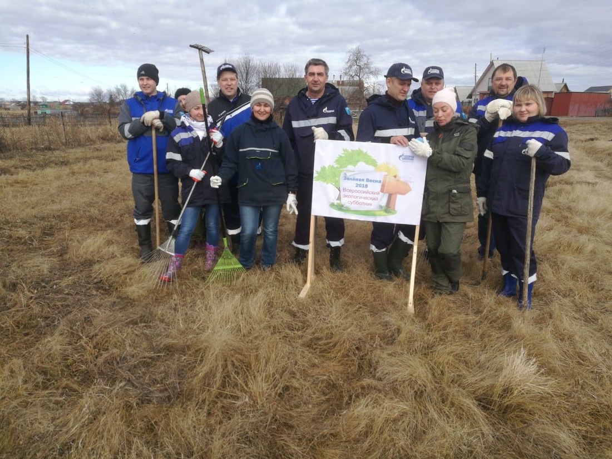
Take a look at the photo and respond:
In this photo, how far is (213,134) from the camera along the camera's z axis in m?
4.48

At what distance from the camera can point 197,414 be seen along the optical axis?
260 centimetres

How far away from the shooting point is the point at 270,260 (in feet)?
15.7

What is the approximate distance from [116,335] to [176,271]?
52.0 inches

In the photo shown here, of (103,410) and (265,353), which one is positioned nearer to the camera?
(103,410)

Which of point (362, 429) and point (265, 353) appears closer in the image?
point (362, 429)

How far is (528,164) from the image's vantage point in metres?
3.77

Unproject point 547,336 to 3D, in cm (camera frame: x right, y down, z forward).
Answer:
(213, 95, 334)

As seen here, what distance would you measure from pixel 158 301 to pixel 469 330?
319 cm

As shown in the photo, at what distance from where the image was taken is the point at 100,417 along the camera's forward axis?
99.8 inches

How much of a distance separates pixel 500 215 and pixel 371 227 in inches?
114

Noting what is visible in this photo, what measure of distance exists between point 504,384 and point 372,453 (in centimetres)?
116

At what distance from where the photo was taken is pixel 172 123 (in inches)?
185

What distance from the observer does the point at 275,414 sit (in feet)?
8.66

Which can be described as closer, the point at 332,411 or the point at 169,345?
the point at 332,411

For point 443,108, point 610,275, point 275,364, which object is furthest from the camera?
point 610,275

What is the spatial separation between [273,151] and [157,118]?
1.56m

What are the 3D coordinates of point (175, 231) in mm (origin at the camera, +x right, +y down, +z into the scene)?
(-1708, 29, 4953)

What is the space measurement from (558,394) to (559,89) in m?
70.4

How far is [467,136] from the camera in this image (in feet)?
12.3

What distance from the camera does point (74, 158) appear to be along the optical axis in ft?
45.9

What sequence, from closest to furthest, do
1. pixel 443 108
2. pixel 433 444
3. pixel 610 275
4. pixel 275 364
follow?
1. pixel 433 444
2. pixel 275 364
3. pixel 443 108
4. pixel 610 275

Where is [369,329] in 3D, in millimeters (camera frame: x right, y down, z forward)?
(594, 929, 3529)
